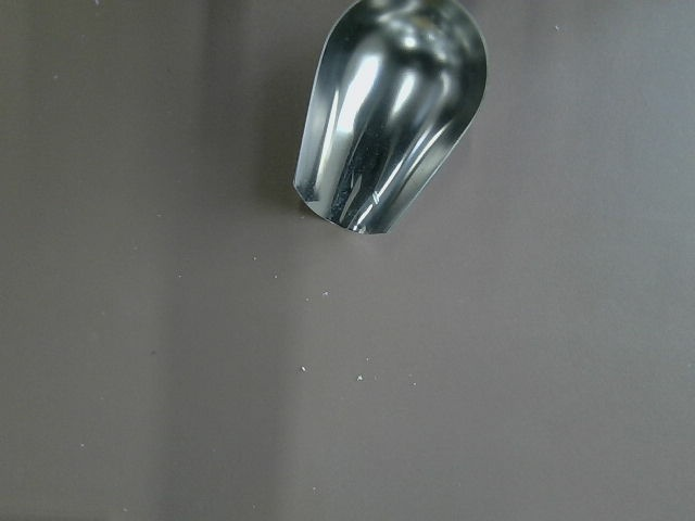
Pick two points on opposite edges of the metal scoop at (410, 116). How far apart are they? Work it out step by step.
Real span ≈ 9.2 cm
Edge pixels: (313, 93), (464, 130)
Apparent span = √((464 − 313)² + (130 − 93)²) = 155 px
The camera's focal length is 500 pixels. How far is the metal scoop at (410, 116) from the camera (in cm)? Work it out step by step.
Distance from the camera = focal length × real span ÷ apparent span = 500 × 9.2 ÷ 155 = 29.7 cm
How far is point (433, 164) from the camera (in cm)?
30.7
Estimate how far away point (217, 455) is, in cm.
36.0
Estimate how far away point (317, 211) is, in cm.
31.5
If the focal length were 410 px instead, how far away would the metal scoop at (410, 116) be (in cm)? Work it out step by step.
Distance from the camera = focal length × real span ÷ apparent span = 410 × 9.2 ÷ 155 = 24.3 cm
